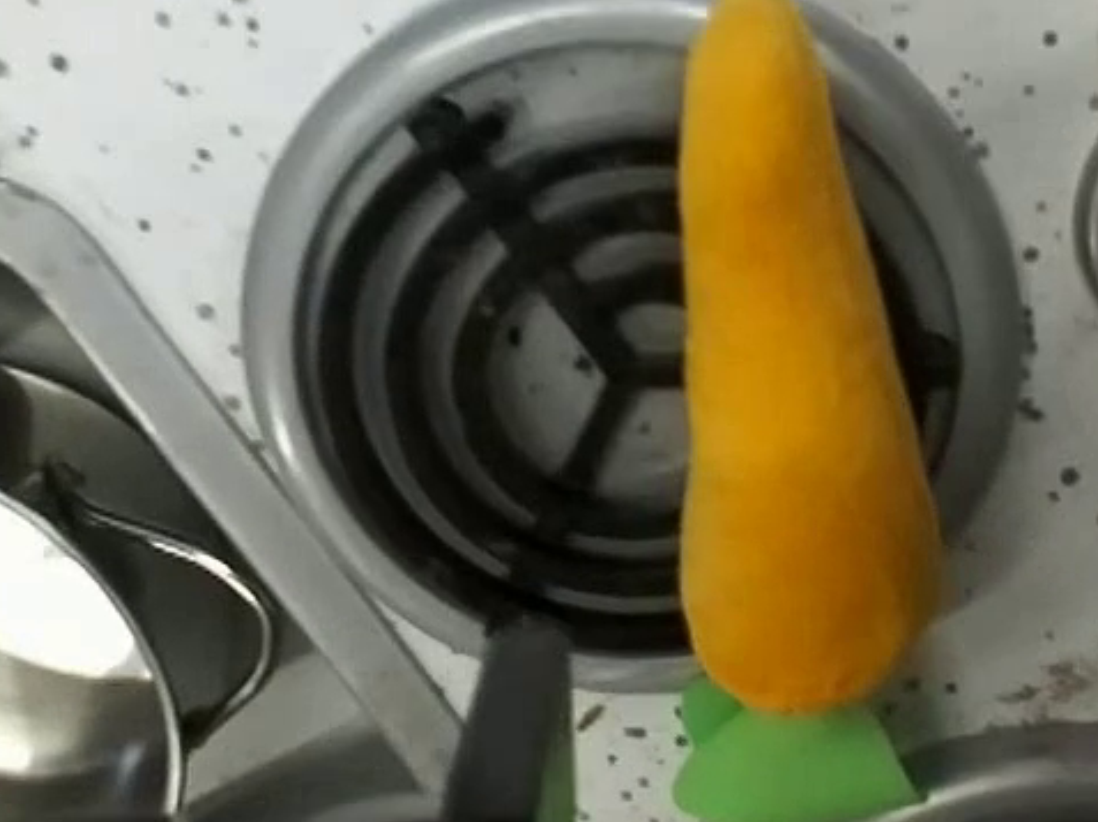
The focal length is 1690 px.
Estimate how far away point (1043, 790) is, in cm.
33.0
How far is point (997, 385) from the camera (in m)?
0.291
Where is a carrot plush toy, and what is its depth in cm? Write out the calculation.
Location: (809, 516)
Opposite edges: (689, 404), (908, 406)
Span in pixels = √((908 - 689)² + (406 - 404)²) = 219 px
Real span ≈ 3.4 cm
Distance from the camera = focal length · real span / span in pixels = 1690 · 3.4 / 219 = 26.2 cm
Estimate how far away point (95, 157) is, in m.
0.295
